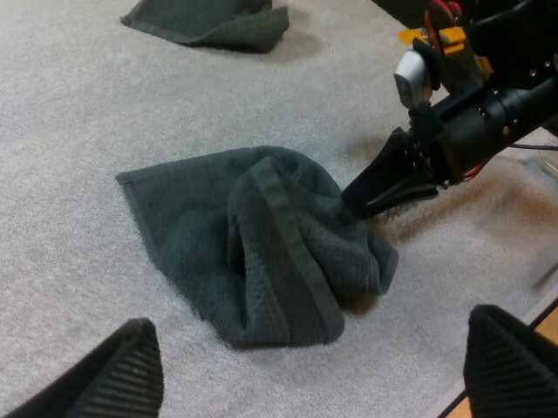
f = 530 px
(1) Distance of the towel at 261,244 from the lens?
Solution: 394 mm
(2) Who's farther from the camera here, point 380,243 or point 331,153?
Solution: point 331,153
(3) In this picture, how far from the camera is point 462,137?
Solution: 402 mm
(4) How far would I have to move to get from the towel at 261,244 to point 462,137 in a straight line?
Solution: 172 mm
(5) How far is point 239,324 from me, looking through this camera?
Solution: 408 mm
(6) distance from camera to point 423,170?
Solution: 413 mm
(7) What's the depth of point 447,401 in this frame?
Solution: 412 mm
